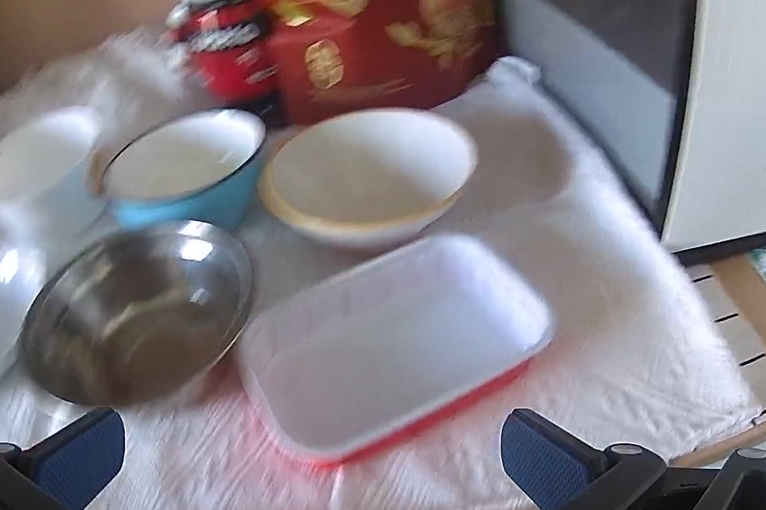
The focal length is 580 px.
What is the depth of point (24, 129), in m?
0.553
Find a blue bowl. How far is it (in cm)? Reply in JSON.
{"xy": [185, 172], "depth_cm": 50.8}
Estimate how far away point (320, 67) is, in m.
0.540
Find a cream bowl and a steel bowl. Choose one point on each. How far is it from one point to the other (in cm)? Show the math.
Cream bowl: at (371, 191), depth ≈ 45.3 cm
Steel bowl: at (138, 315), depth ≈ 41.9 cm
Difference in the image plane ≈ 20.1 cm
Depth difference = 45.3 - 41.9 = 3.4 cm
Total distance = √(difference in the image plane² + depth difference²) = √(20.1² + 3.4²) = 20.4 cm
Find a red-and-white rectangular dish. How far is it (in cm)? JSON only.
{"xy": [398, 339], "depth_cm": 36.3}
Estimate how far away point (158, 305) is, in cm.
41.9
